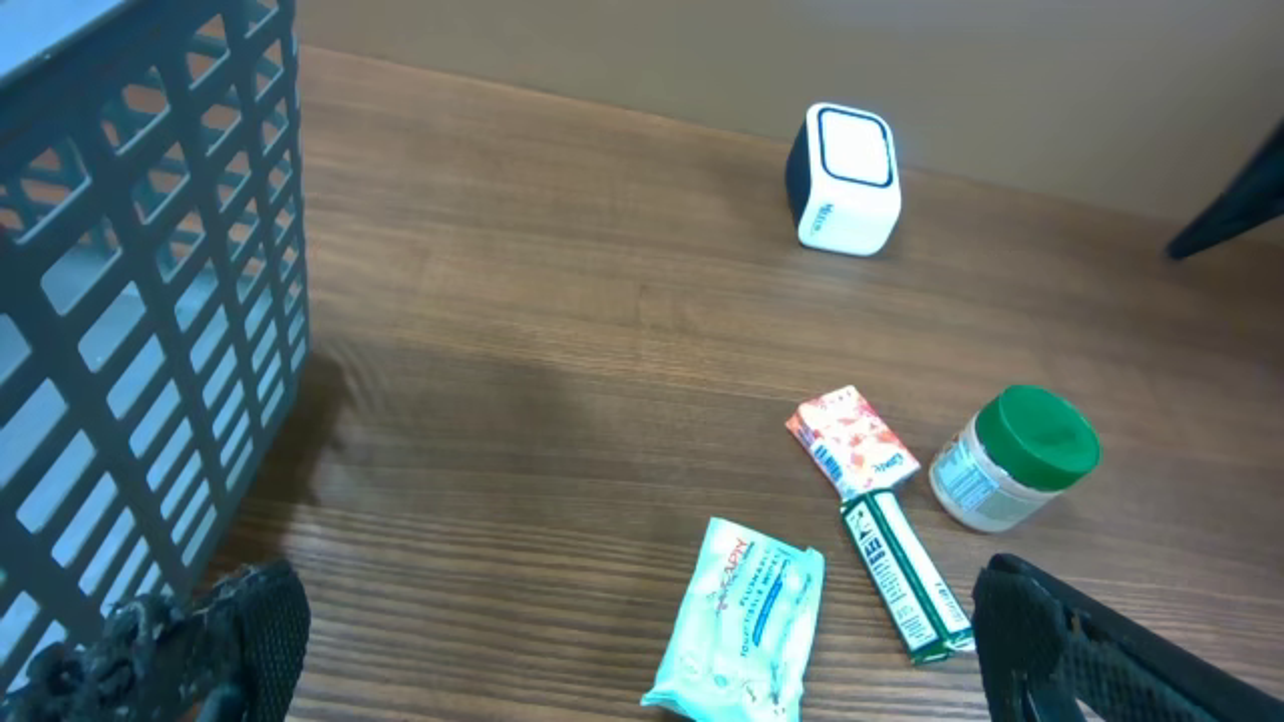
The jar sits toward which compass direction, west or east, if this photo was taken with the camera level and looking north?
=> east
Which side of the frame, right or left, is free of the jar?
=> left
